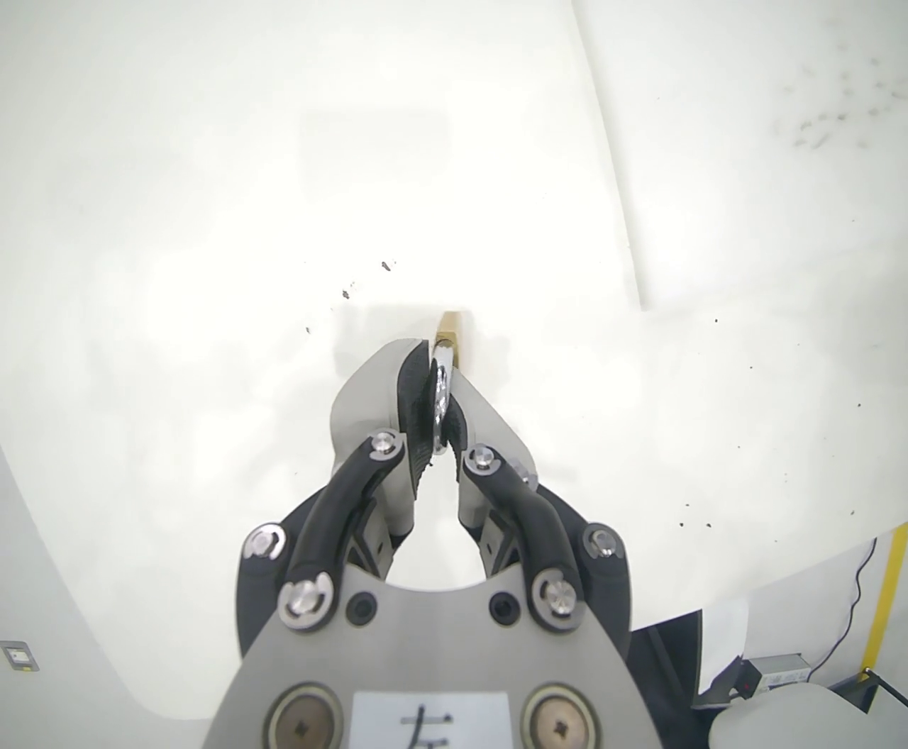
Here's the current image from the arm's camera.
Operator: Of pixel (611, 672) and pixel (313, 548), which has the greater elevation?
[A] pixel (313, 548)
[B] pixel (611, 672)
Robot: [B] pixel (611, 672)
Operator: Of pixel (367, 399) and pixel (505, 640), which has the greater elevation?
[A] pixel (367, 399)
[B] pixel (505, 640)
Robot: [B] pixel (505, 640)
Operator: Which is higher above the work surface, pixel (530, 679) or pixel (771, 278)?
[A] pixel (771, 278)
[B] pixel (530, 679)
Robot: [B] pixel (530, 679)
